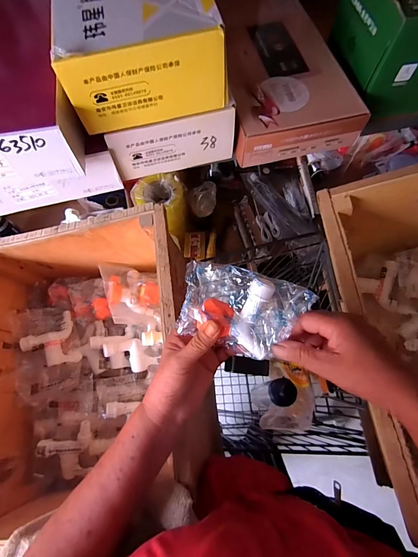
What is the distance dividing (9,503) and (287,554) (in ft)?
1.451

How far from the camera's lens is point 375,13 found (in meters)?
0.393

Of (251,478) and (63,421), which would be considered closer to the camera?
(251,478)

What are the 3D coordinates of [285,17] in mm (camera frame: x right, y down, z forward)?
(134, -456, 507)

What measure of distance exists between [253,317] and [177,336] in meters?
0.095

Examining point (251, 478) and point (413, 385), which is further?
point (251, 478)

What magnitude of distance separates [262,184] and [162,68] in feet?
2.395

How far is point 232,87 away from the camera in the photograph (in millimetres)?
432

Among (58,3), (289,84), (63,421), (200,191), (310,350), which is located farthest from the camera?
(200,191)

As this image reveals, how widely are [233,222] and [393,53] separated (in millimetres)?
623

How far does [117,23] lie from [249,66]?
228mm

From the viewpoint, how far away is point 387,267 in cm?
54.3

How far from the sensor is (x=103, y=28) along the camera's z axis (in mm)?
300

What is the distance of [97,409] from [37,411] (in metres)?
0.110

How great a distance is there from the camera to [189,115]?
365 mm

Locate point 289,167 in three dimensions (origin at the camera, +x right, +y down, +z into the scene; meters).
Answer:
(0.281, -0.390, 1.019)

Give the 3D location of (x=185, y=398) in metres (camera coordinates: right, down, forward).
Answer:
(-0.025, 0.130, 0.315)

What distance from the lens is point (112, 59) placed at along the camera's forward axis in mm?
288

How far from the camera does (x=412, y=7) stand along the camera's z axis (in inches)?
14.03

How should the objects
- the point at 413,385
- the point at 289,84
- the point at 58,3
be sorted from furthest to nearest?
1. the point at 289,84
2. the point at 58,3
3. the point at 413,385

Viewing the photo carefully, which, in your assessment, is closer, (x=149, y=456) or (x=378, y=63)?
(x=149, y=456)

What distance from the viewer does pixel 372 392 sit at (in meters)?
0.249

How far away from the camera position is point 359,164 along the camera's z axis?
1013 millimetres
